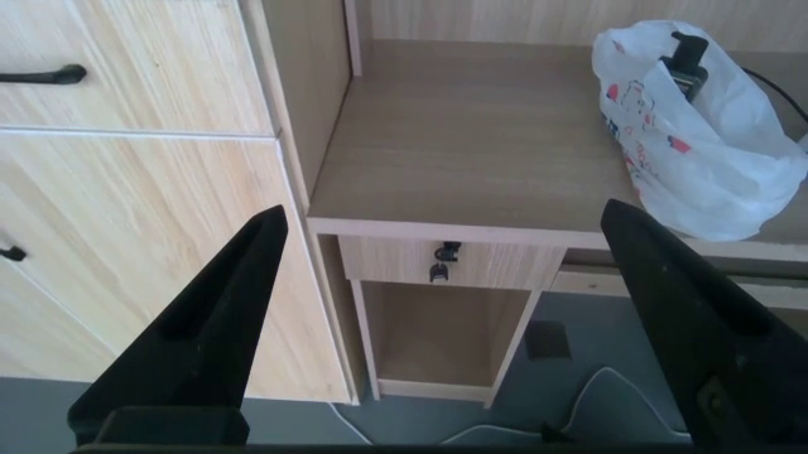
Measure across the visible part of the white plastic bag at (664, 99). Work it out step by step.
Physical size ≈ 31.0 cm
Endpoints: (606, 30), (767, 221)
Size in pixels = sqrt((767 - 606)^2 + (221 - 30)^2) = 250 px
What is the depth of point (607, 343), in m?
1.112
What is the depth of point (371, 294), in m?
0.726
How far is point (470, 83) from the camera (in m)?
0.661
